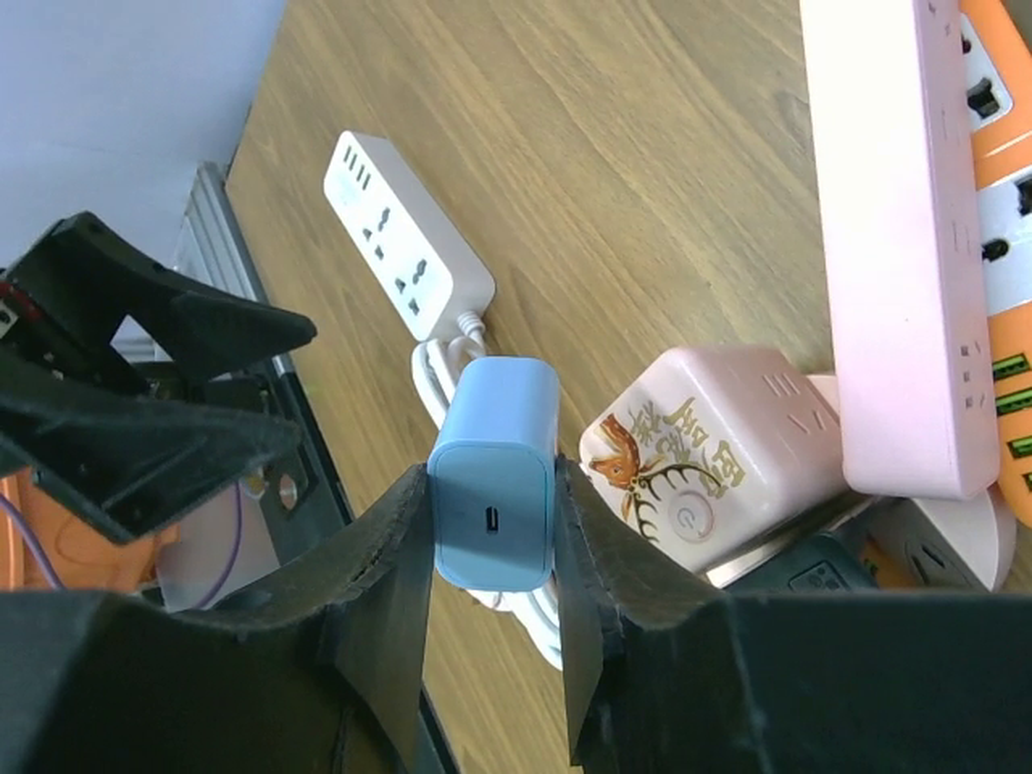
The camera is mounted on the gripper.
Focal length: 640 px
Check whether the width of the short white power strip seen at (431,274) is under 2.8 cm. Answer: no
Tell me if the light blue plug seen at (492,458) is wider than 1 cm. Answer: yes
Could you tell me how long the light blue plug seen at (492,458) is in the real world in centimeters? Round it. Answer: 6 cm
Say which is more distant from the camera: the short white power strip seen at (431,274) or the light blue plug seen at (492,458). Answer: the short white power strip
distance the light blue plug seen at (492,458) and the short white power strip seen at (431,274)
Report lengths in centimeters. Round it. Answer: 24 cm
